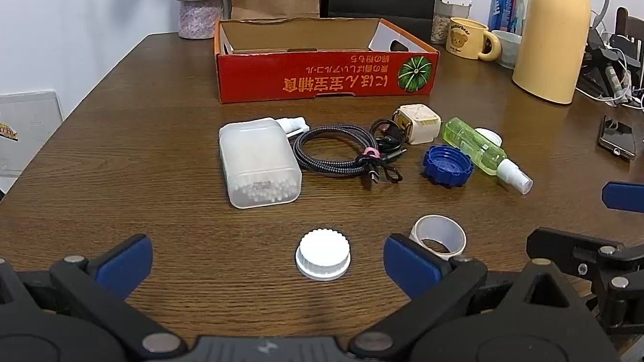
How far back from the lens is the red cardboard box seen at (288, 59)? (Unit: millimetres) 468 mm.
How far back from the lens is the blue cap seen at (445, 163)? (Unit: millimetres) 353 mm.
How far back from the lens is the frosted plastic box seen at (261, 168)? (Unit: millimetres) 308 mm.
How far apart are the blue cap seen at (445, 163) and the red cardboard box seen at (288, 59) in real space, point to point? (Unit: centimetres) 24 cm.
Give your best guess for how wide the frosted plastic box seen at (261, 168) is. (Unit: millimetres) 64 mm.
